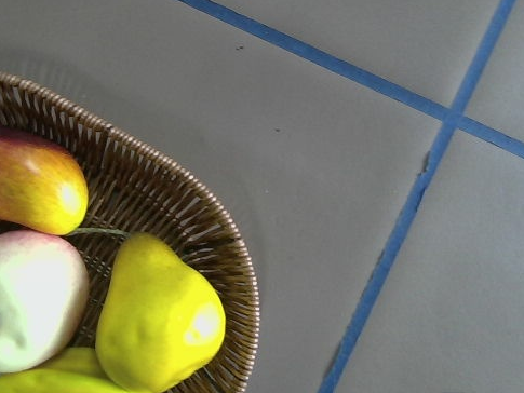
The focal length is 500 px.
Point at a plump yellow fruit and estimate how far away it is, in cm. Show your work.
Pixel: (161, 326)
Edge pixels: (104, 303), (224, 334)
Apparent size = √((224 - 104)² + (334 - 303)²) = 124 px
Physical size ≈ 7.2 cm
Depth = focal length · physical size / apparent size = 500 · 7.2 / 124 = 29.0 cm
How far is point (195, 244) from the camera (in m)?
0.332
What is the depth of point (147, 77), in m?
0.358
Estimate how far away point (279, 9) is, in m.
0.358
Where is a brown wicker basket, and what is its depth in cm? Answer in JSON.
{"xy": [142, 191], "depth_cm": 33.7}
